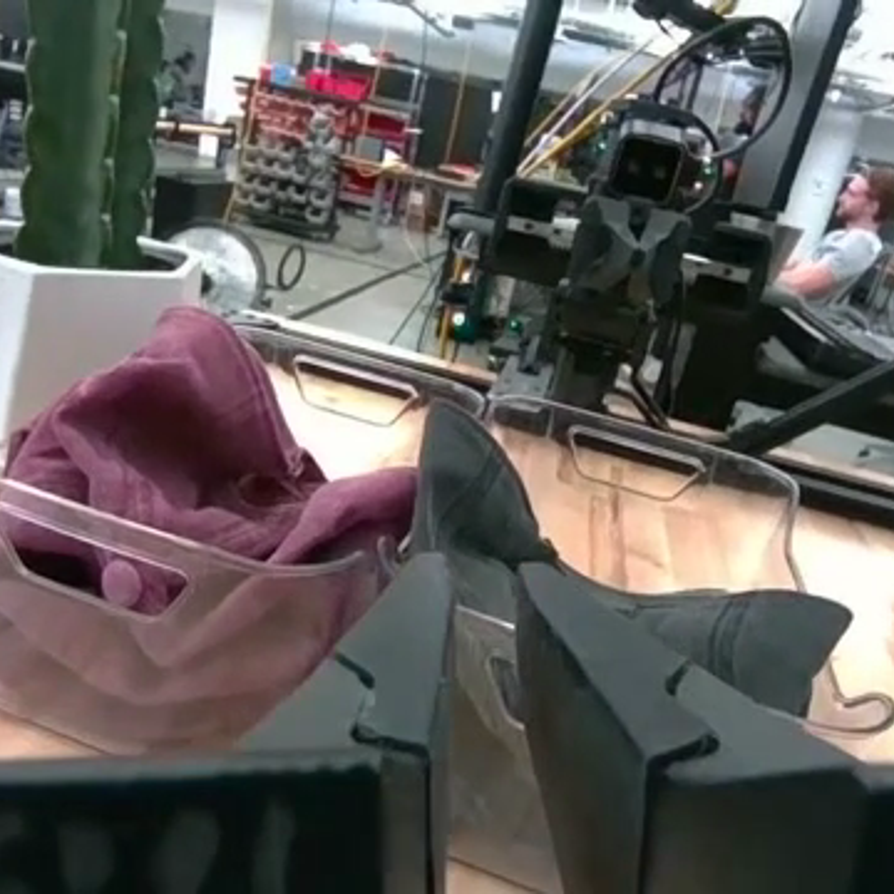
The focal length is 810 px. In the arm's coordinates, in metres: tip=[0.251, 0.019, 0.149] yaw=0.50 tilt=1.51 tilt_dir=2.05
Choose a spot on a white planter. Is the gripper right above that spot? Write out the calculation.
White planter: pixel (43, 324)
Where the gripper would land: below the picture
Error right in the picture ~ -0.200 m
Error up in the picture ~ 0.328 m
Picture right, in the arm's axes = (cos(yaw), sin(yaw)) = (cos(0.50), sin(0.50)) = (0.878, 0.479)
Picture up, in the arm's axes = (-sin(yaw), cos(yaw)) = (-0.479, 0.878)
Move = error right * picture right + error up * picture up = -0.200 * (0.878, 0.479) + 0.328 * (-0.479, 0.878) = (-0.333, 0.192) m
Target = tip + move = (0.251, 0.019) + (-0.333, 0.192) = (-0.082, 0.211) m
Length of the move = sqrt((-0.333)**2 + 0.192**2) = 0.384 m
Lined up (within 0.02 m)? 0.384 >= 0.02, so no
